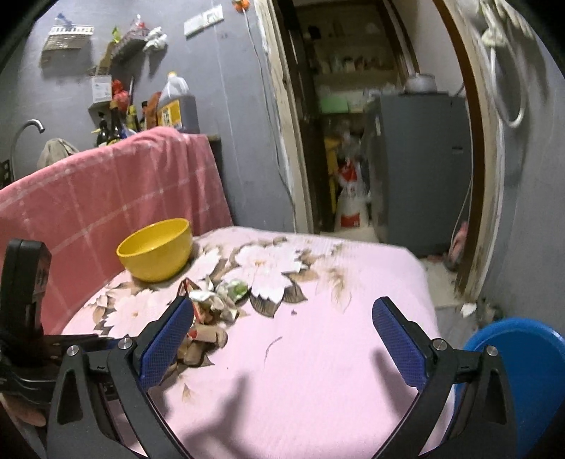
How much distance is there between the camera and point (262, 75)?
53.2 cm

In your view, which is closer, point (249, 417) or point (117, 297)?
point (249, 417)

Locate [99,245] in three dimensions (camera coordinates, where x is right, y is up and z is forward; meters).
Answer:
(-0.318, -0.018, 0.283)

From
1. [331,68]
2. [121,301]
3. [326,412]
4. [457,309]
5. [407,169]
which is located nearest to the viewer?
[326,412]

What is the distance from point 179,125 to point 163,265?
1.413ft

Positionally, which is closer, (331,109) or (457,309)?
(457,309)

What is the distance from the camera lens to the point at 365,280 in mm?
205

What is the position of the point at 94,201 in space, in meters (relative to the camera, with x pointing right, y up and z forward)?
(-0.321, 0.059, 0.270)

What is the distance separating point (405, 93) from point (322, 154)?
0.705 meters

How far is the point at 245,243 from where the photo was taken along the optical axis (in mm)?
311

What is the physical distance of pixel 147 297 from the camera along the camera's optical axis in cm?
26.0

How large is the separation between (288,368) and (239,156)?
0.645 meters

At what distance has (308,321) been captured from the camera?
0.177 m

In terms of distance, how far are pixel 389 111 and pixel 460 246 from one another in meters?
0.719

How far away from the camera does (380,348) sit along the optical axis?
13.3cm

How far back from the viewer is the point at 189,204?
1.667 ft

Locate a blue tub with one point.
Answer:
(523,371)

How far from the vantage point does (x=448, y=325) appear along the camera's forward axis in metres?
0.587
